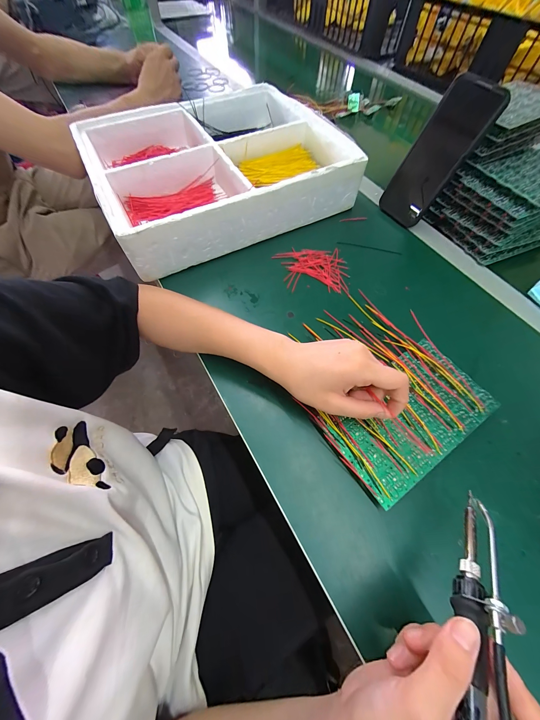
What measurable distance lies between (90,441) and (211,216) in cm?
29.6

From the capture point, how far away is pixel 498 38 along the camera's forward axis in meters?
0.61

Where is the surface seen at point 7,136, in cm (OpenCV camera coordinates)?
(-44.9, -38.2, 44.2)

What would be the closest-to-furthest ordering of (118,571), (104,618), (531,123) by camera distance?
1. (104,618)
2. (118,571)
3. (531,123)

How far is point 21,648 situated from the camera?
0.14 meters

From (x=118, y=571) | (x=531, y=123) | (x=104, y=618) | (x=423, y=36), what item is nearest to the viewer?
(x=104, y=618)

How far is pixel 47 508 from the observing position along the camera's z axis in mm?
180

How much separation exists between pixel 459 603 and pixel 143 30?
1.80 meters

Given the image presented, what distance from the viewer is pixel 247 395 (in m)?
0.30

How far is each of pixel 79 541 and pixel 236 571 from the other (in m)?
0.21

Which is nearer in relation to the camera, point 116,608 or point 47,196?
point 116,608

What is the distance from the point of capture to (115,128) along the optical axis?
457mm

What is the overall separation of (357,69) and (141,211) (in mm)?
913

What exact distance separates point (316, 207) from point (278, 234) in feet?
0.24

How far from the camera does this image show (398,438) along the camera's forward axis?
0.859 ft

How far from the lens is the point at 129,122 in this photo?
0.46 m

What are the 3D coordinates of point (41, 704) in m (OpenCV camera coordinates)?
(-0.122, 0.185, 0.139)

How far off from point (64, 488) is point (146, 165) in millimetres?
448

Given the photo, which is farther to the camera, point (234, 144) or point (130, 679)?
point (234, 144)

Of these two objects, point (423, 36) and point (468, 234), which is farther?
point (423, 36)

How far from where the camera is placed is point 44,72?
2.333 ft

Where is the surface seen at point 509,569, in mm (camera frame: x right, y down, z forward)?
(212, 186, 229)

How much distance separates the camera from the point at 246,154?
438mm
